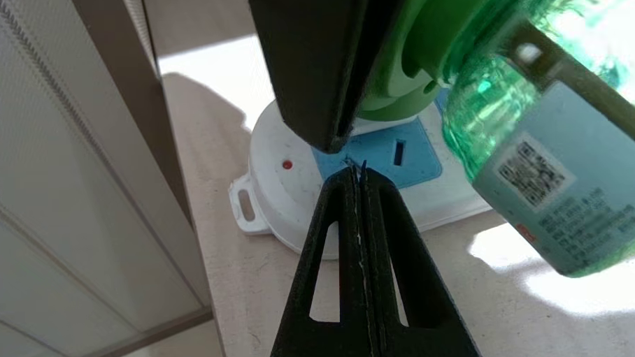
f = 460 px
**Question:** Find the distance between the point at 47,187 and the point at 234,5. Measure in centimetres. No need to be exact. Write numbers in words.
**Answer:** thirty-four centimetres

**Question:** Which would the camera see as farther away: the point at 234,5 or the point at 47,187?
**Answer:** the point at 47,187

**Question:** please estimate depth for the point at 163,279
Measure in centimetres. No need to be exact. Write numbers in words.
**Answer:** seventy-one centimetres

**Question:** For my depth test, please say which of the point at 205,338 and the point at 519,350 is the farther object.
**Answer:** the point at 205,338

